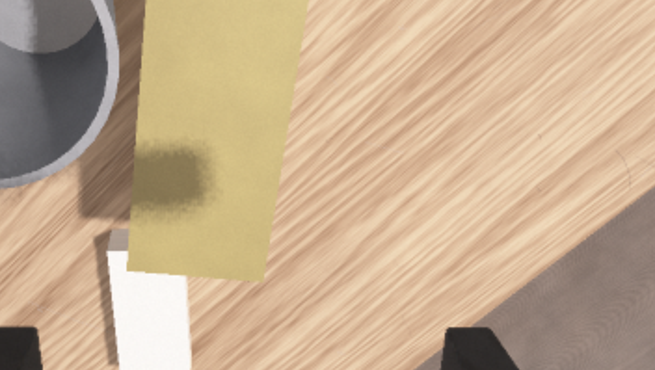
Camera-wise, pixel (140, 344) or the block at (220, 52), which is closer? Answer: the block at (220, 52)
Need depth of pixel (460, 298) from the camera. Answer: 13.9 in
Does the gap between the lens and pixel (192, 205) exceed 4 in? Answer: yes
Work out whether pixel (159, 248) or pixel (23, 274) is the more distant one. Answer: pixel (23, 274)
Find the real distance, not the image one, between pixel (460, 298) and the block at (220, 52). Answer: 7.1 in
